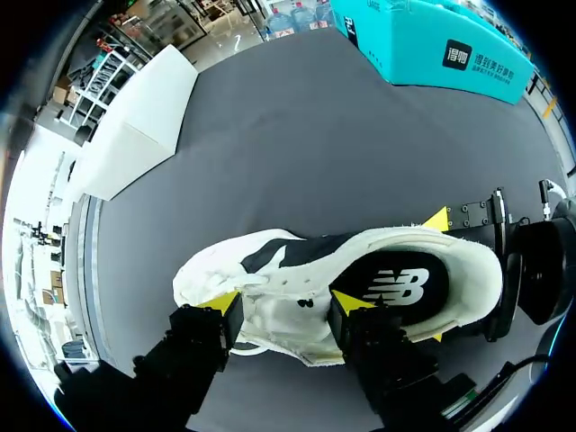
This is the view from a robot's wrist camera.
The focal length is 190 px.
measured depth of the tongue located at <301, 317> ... 107 mm.
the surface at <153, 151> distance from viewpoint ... 277 mm.
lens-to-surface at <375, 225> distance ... 180 mm.
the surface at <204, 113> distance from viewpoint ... 305 mm.
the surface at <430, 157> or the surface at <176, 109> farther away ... The surface at <176, 109>.
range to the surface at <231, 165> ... 252 mm.
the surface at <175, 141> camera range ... 305 mm.
